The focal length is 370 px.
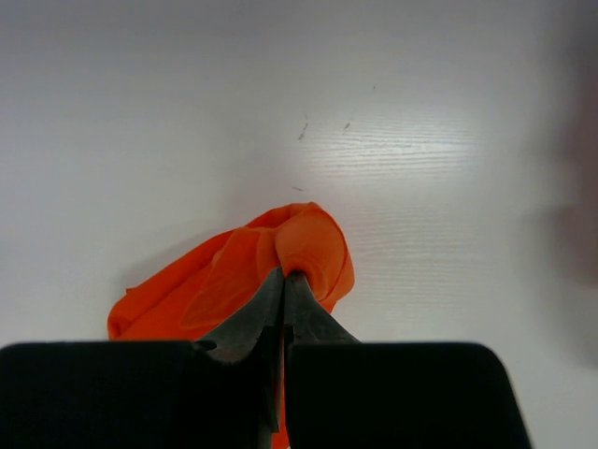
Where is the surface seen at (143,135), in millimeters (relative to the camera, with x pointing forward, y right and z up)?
(367, -157, 92)

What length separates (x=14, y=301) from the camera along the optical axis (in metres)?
0.380

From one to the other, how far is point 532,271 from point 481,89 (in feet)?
0.600

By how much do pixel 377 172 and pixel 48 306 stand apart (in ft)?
1.192

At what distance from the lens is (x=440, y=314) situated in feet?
1.188

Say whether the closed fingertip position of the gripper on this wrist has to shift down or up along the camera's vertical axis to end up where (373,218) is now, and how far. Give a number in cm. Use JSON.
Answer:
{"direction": "up", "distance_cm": 2.8}

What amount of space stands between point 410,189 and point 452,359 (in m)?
0.343

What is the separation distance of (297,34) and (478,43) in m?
0.174

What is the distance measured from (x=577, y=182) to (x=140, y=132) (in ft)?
1.410

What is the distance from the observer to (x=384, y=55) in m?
0.354

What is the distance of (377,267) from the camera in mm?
363

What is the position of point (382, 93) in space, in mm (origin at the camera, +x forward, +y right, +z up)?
(356, 79, 129)

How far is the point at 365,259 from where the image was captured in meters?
0.363

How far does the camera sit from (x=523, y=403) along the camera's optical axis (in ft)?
1.187

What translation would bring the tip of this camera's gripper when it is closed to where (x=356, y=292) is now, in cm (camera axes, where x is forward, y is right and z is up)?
(21.6, 6.0, -4.5)

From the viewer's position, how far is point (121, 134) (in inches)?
14.49

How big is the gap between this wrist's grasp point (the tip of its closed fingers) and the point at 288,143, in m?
0.235

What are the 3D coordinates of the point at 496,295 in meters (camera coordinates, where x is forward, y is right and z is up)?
(0.359, 0.192, -0.066)

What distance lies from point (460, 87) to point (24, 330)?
504 millimetres

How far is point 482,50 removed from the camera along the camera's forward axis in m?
0.350

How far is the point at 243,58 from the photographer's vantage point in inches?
14.17

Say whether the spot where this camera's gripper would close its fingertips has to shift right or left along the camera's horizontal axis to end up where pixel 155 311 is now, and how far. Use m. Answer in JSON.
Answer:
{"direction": "left", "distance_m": 0.125}
